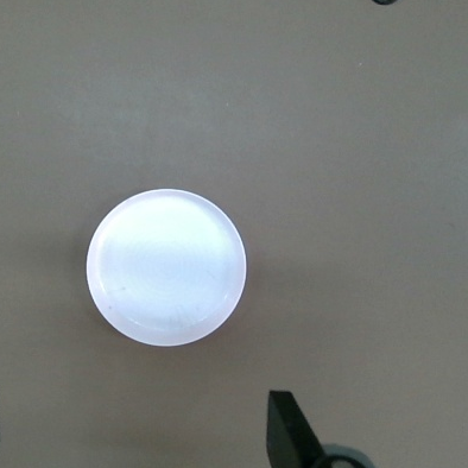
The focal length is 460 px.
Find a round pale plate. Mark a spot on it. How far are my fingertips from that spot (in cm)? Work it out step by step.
Where the fingertips would meet: at (137, 402), depth ≈ 16.4 cm
Round pale plate: at (166, 263), depth ≈ 54.9 cm
Forward = object depth − fingertip depth = 54.9 − 16.4 = 38.5 cm
Right of the fingertips ≈ 0.9 cm
Down from the fingertips ≈ -2.6 cm
Total distance = √(forward² + right² + down²) = √(38.5² + 0.9² + (-2.6)²) = 38.6 cm
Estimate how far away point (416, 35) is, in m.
0.522
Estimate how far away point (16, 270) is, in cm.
55.1
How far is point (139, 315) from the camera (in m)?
0.555
